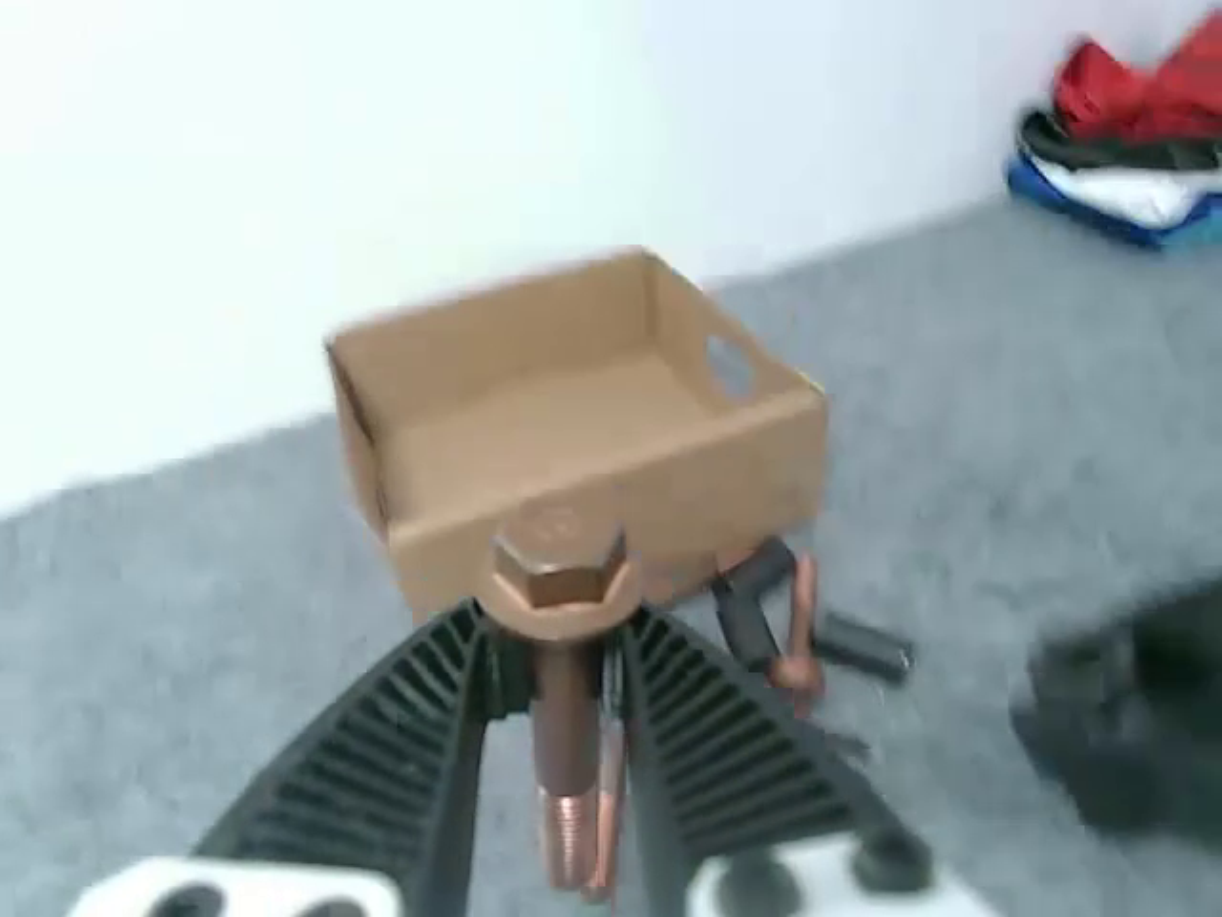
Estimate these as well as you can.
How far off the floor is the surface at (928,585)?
0.0 cm

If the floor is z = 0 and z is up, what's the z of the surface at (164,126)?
17.4 cm

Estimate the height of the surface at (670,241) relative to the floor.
4.2 cm

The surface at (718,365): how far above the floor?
3.3 cm

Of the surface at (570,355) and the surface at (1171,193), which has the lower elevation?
The surface at (570,355)

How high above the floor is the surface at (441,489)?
0.0 cm

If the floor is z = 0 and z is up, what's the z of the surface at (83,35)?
22.0 cm

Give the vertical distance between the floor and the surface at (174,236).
12.2 cm

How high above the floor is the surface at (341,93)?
17.2 cm

